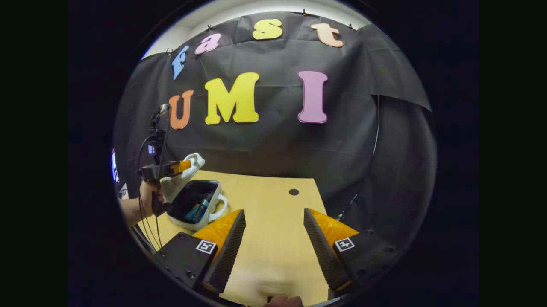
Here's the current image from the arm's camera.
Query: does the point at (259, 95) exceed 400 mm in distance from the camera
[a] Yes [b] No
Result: [a]
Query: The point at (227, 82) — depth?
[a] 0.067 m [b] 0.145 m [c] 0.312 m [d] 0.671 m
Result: [d]
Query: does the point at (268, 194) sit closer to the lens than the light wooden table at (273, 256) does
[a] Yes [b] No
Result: [b]
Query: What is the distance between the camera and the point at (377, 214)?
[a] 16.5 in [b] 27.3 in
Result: [b]
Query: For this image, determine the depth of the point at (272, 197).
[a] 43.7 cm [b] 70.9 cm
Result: [b]
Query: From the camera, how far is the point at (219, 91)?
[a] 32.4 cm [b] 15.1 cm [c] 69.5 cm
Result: [c]
